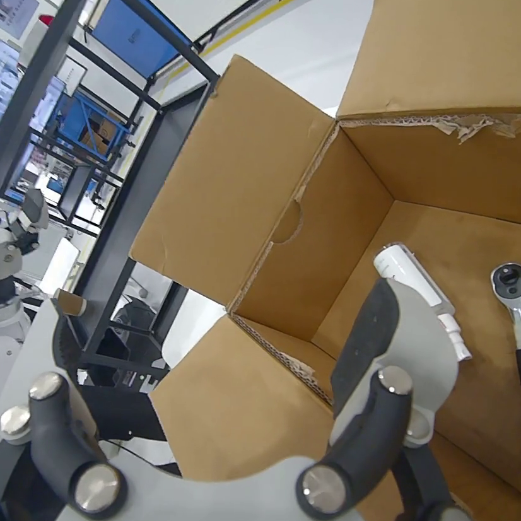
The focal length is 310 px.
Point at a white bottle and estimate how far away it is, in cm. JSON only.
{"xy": [395, 263], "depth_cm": 32.4}
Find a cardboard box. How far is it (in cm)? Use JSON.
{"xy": [482, 141], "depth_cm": 21.5}
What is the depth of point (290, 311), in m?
0.377
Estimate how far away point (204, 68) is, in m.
0.741
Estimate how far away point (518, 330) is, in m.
0.250
